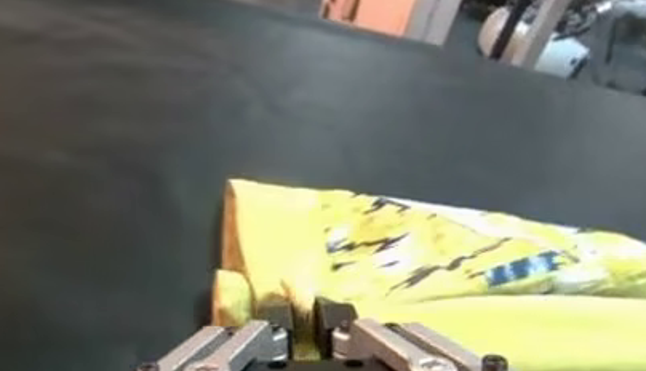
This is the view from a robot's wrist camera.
Looking at the shirt @ x=571, y=323 and the point at x=19, y=363, the one further back is the shirt @ x=571, y=323.
When the point at x=139, y=312 and the point at x=443, y=2 are compared by camera distance, the farther is the point at x=443, y=2.
Seen from the camera, the point at x=605, y=59 lies at a depth of 3699 millimeters.
